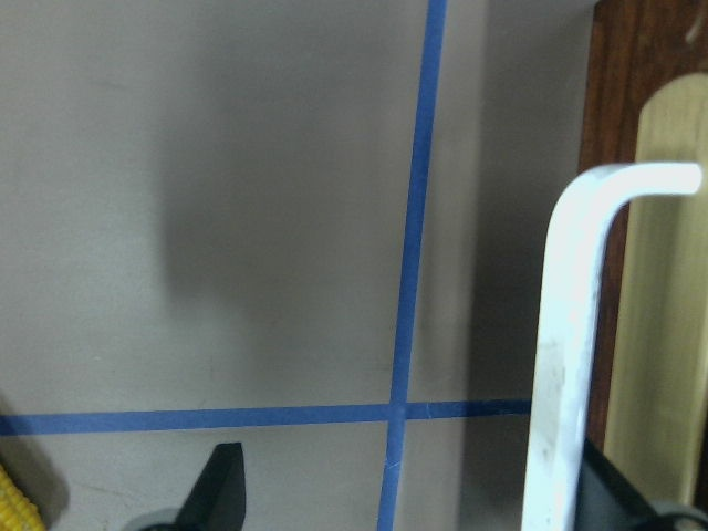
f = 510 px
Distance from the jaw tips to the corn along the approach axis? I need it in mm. About 51 millimeters
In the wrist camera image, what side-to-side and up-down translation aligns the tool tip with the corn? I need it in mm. Left by 158 millimeters, down by 54 millimeters
